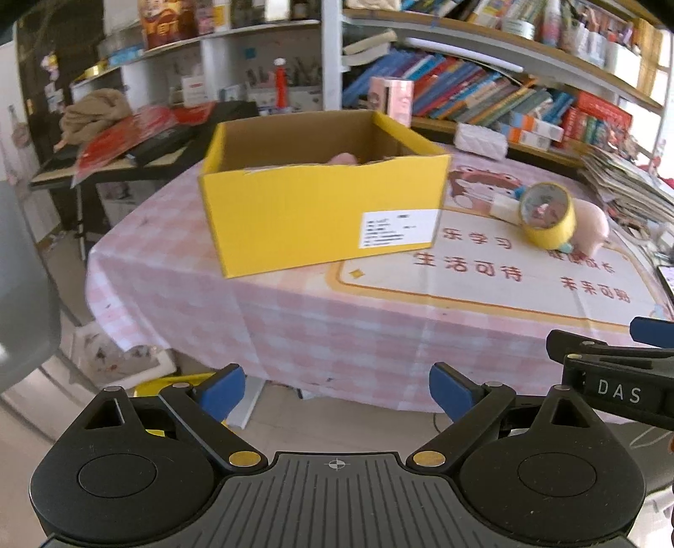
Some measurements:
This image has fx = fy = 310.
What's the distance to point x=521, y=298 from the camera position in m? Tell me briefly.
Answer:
Point x=521, y=298 appears at a camera distance of 0.300 m.
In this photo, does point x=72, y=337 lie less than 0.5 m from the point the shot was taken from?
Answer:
Nope
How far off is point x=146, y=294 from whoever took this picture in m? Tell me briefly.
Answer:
The range from the camera to point x=146, y=294 is 0.382 m.
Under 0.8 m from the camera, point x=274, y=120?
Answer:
Yep
